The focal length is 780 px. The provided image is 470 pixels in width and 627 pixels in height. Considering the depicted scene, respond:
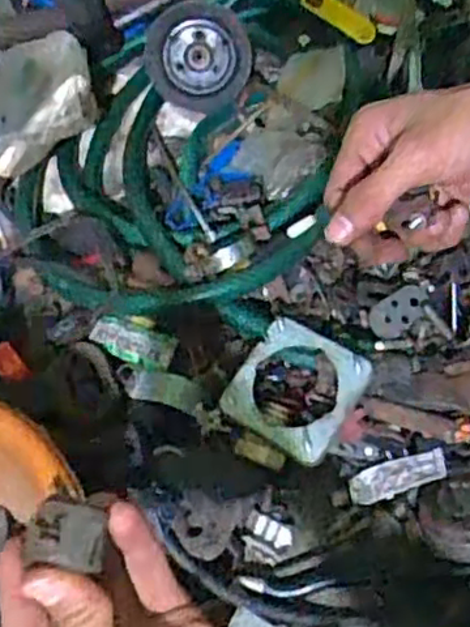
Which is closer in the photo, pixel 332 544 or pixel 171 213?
pixel 332 544

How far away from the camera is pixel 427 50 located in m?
0.741

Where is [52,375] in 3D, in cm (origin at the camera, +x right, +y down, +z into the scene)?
(-14.9, 4.9, 66.3)

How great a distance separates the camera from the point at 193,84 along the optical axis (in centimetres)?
74.8

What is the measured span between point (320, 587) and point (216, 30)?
502mm

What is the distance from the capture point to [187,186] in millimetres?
719

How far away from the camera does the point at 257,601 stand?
0.570m

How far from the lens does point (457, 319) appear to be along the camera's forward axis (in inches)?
23.62

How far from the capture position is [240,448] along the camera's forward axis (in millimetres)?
579

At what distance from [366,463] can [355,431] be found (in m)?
0.044

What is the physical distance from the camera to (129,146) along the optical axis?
77.7 centimetres

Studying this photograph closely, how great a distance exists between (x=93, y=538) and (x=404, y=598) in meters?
0.346

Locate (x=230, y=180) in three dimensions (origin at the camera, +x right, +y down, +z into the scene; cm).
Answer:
(-0.4, -12.3, 71.4)

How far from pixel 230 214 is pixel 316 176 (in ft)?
0.329

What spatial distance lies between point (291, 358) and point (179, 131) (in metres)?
0.286

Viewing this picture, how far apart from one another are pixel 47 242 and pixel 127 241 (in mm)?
67

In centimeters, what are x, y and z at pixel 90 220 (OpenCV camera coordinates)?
(-12.4, -8.2, 68.0)

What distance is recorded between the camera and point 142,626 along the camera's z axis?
0.319 metres

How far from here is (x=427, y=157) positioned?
0.362 metres
